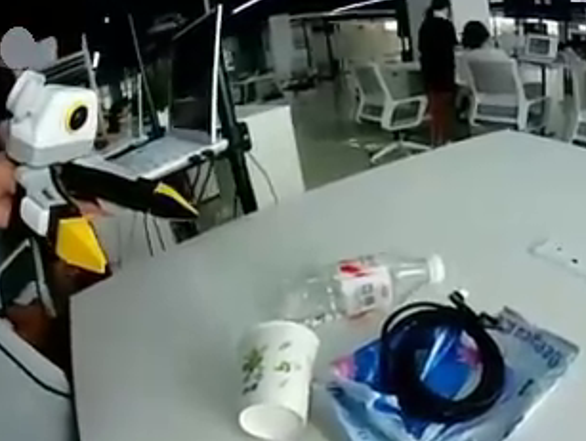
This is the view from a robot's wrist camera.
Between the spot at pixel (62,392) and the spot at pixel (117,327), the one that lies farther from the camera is the spot at pixel (117,327).
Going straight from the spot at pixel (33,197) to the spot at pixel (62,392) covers 25.0 centimeters.
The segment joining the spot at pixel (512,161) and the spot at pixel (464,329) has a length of 63.8 centimeters.
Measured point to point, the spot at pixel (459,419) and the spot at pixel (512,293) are 20.3 centimeters apart.
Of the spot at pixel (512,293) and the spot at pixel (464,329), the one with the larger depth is the spot at pixel (512,293).
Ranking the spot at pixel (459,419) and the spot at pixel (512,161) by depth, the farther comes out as the spot at pixel (512,161).
